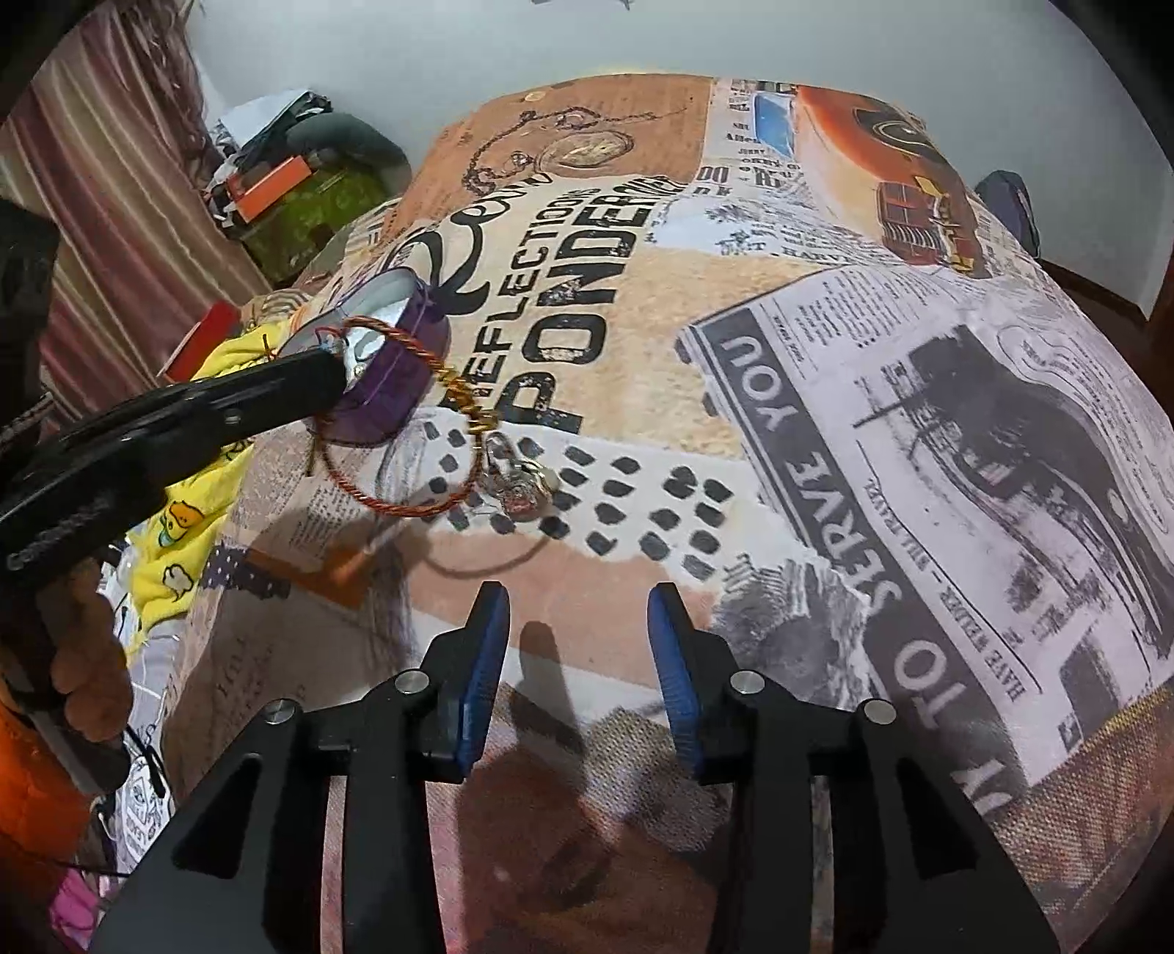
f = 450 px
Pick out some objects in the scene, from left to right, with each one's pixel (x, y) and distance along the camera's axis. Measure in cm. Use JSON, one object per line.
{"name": "orange box", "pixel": [273, 186], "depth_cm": 100.6}
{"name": "purple metal tin", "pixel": [389, 381], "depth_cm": 18.9}

